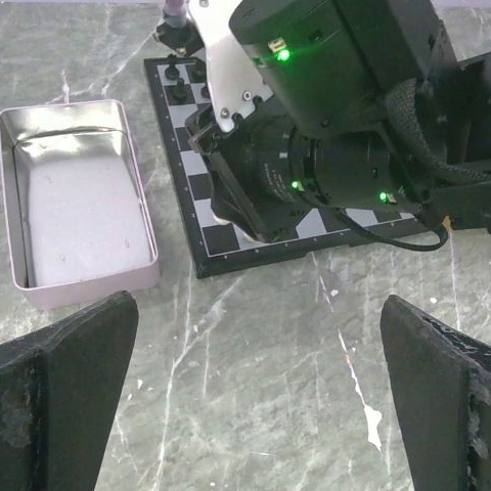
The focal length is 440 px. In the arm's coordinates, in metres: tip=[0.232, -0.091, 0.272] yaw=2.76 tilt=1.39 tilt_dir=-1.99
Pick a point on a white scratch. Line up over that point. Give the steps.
White scratch: pixel (373, 416)
Where the gripper would land: (200, 412)
Error right in the image ≈ 0.160 m
Error up in the image ≈ 0.003 m
Image right, in the arm's axes = (cos(yaw), sin(yaw)) = (cos(2.76), sin(2.76)) = (-0.928, 0.372)
Image up, in the arm's axes = (-sin(yaw), cos(yaw)) = (-0.372, -0.928)
Move = error right × image right + error up × image up = 0.160 × (-0.928, 0.372) + 0.003 × (-0.372, -0.928) = (-0.150, 0.057) m
Goal = tip + move = (0.232, -0.091) + (-0.150, 0.057) = (0.082, -0.034) m
Length of the move = √((-0.150)² + 0.057²) = 0.160 m
Lined up before the move (within 0.02 m)? 0.160 ≥ 0.02, so no
